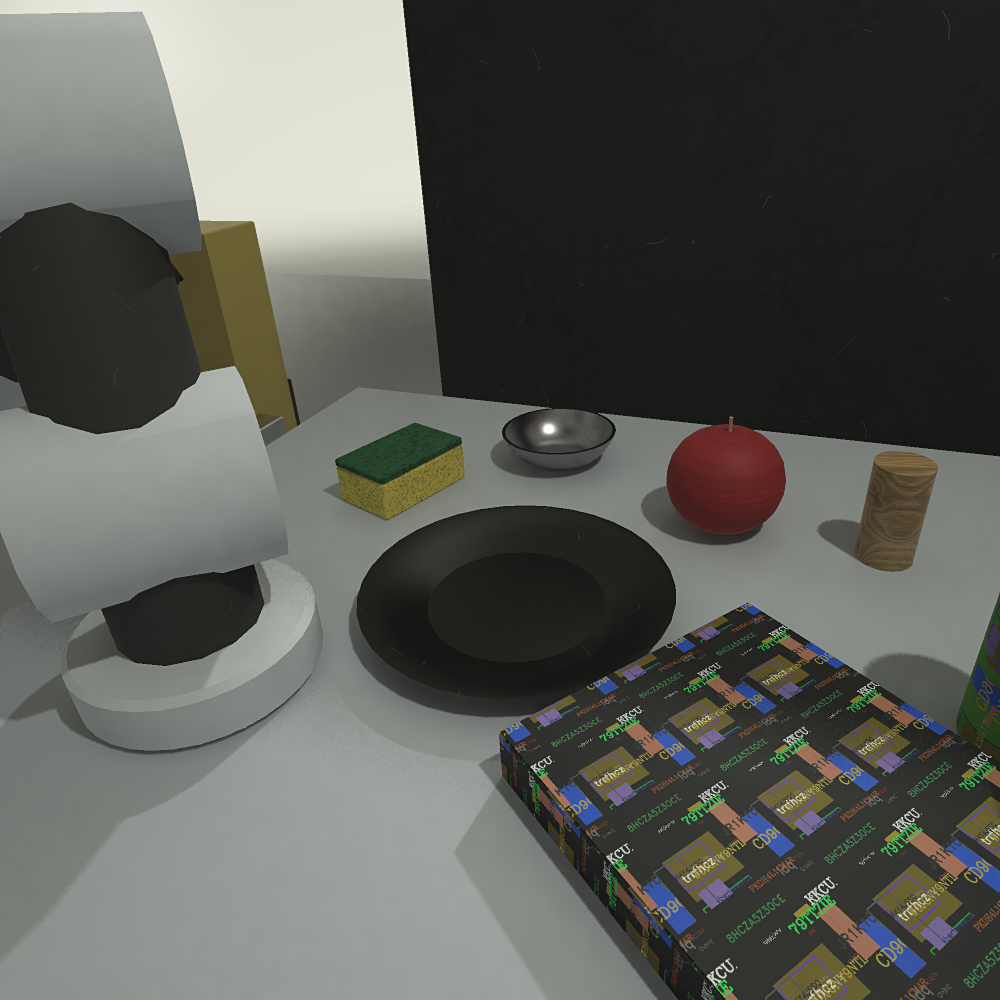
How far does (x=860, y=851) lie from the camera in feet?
0.902

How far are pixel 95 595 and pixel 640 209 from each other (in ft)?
2.310

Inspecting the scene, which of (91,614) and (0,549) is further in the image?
(0,549)

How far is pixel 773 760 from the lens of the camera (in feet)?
1.028

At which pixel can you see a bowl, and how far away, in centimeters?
(558,437), 66.6 centimeters

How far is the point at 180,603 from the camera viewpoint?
36.6 centimetres

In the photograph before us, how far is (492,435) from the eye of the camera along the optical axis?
69.5cm

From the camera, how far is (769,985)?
236 mm

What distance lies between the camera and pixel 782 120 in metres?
0.732

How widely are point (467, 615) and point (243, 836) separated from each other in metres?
0.175

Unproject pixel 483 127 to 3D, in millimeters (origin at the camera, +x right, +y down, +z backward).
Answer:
(-19, -435, -851)

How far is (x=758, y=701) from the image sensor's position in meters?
0.343

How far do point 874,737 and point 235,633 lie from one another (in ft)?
1.043

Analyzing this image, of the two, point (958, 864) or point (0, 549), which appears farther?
point (0, 549)

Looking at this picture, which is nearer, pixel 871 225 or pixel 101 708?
pixel 101 708

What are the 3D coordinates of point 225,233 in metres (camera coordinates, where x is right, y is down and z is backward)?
(-0.779, -0.757, -2.068)

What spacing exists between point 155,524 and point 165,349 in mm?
83

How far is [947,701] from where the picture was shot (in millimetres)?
375

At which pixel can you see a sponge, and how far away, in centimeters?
(400, 469), 56.0 centimeters
